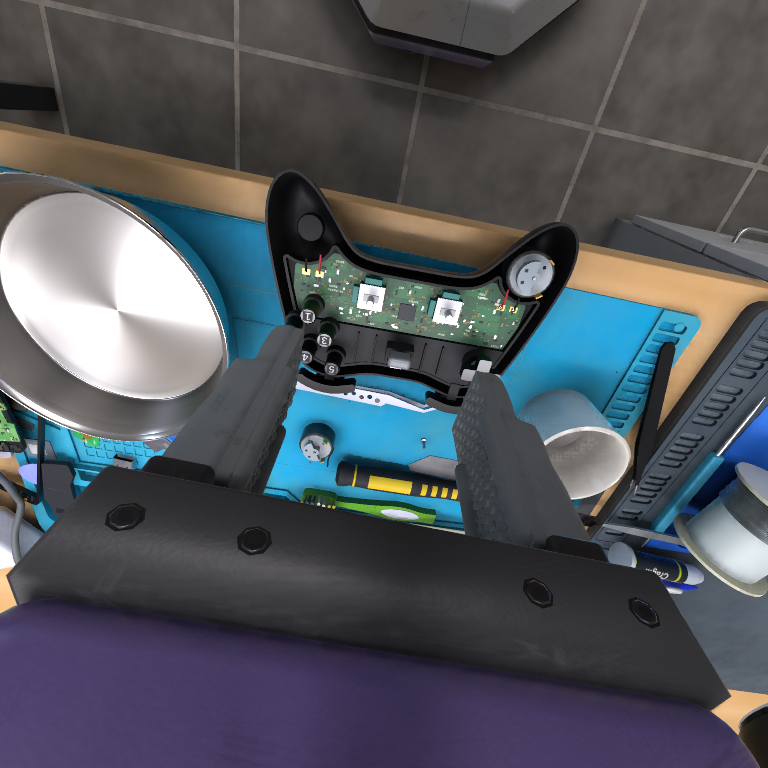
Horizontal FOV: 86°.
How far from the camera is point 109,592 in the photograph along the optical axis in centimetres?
4.8

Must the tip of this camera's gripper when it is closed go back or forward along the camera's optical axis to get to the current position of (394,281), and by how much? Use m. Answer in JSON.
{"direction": "forward", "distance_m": 0.061}

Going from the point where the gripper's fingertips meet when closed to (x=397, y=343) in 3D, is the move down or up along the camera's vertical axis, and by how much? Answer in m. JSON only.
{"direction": "up", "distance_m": 0.022}

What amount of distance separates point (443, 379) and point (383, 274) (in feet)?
0.234

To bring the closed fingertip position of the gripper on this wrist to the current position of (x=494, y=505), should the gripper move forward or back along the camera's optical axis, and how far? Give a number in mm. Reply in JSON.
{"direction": "back", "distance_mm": 46}

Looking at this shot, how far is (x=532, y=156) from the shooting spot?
849 mm

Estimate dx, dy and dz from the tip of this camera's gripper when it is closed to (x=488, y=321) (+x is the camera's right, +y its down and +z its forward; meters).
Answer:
(0.058, -0.034, 0.070)

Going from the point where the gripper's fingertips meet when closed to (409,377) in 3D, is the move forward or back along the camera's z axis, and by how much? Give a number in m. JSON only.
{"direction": "forward", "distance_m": 0.086}

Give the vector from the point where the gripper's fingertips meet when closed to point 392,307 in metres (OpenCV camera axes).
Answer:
(0.005, -0.041, 0.068)

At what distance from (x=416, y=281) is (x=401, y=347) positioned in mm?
36

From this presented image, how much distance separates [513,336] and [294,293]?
12.2 centimetres

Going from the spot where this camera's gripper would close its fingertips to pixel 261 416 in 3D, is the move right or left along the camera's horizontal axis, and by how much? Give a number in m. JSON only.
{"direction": "left", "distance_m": 0.029}

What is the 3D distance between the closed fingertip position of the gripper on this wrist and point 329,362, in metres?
0.070

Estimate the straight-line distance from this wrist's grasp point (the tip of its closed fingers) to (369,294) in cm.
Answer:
7.4

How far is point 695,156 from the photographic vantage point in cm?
83.8

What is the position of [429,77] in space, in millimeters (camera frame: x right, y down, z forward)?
(88, -590, 785)

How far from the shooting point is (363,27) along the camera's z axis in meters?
0.749

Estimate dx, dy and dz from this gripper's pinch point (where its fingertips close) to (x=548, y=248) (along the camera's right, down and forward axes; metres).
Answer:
(0.089, -0.072, 0.065)

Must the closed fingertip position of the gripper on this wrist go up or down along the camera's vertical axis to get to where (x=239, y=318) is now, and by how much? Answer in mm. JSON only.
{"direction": "up", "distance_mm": 40}

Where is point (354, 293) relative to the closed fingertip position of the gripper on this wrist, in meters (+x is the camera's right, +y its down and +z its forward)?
(-0.015, -0.046, 0.059)
